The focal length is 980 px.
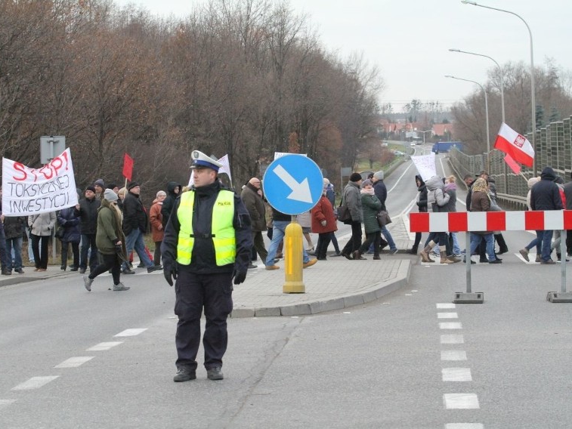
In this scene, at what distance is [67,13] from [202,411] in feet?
113

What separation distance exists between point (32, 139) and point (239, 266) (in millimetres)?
27887

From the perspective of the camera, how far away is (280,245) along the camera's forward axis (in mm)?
21890

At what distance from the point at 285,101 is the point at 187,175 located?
21.4m

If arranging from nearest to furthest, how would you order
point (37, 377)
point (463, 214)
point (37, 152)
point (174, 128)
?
point (37, 377), point (463, 214), point (37, 152), point (174, 128)

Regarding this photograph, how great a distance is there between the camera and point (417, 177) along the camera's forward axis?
69.7 feet

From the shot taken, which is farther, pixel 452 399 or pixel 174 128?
pixel 174 128

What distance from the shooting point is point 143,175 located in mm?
43263

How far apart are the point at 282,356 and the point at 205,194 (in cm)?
197

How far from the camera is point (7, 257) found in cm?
1967

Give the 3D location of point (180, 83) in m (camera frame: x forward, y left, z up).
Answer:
(51.83, 5.54, 6.92)

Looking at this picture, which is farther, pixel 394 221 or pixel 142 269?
pixel 394 221

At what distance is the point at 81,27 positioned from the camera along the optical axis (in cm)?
3965

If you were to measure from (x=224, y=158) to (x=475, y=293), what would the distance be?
17414 mm

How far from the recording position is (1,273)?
20.3 m

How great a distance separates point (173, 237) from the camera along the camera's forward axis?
314 inches

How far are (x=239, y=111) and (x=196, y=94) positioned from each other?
490 cm

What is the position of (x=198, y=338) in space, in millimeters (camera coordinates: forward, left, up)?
(7905, 706, -1000)

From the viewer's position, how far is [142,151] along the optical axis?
4389 centimetres

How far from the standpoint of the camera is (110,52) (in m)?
37.8

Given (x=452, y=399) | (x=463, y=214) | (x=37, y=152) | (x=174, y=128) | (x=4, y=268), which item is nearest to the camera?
(x=452, y=399)

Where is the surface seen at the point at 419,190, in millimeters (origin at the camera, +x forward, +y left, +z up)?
(21196, -2881, 513)

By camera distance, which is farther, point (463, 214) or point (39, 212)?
point (39, 212)
